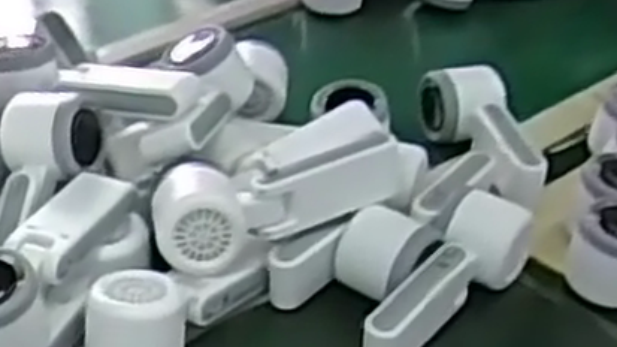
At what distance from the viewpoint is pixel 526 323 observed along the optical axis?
29.19 inches

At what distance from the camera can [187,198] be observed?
2.304 feet

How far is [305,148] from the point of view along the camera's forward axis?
30.66 inches

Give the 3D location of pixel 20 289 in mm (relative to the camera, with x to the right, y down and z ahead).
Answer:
(-160, 64, 620)

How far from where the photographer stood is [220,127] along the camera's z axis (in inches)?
32.21

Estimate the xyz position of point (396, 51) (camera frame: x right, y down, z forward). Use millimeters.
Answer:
(87, -120, 1144)

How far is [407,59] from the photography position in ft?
3.75

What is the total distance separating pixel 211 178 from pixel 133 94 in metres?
0.08

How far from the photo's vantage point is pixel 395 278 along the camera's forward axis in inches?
28.14

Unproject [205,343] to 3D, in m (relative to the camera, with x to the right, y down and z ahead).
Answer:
(-0.065, 0.107, 0.709)

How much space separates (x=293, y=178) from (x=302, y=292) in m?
0.07

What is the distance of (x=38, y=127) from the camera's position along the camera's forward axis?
73.3cm

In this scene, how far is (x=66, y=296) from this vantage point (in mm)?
683

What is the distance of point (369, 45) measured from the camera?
114.4cm
